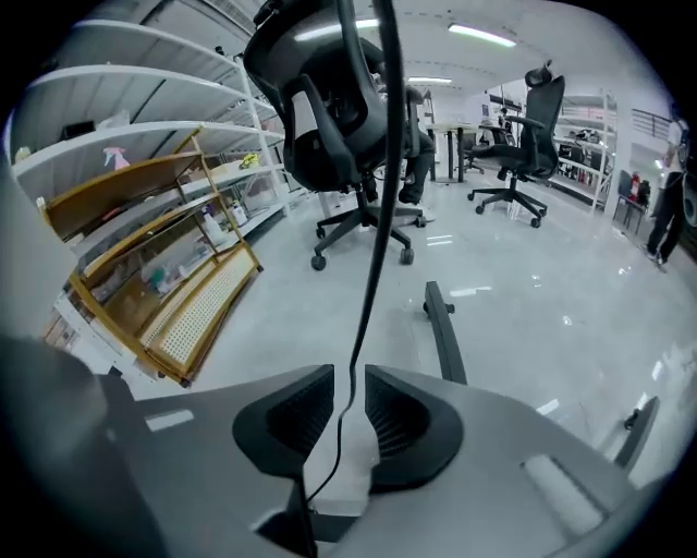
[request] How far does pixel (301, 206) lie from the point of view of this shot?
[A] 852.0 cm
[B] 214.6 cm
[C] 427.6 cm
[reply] B
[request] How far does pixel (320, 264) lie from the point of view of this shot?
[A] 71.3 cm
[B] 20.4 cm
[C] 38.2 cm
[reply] A
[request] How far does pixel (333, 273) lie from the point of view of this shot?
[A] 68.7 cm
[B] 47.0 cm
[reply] A
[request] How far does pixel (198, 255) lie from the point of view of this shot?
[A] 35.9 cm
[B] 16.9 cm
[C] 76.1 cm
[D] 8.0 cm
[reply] C
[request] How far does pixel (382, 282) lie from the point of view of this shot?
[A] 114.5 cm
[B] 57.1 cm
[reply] B
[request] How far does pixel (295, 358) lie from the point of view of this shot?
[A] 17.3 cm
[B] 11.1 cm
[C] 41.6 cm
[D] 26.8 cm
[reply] C
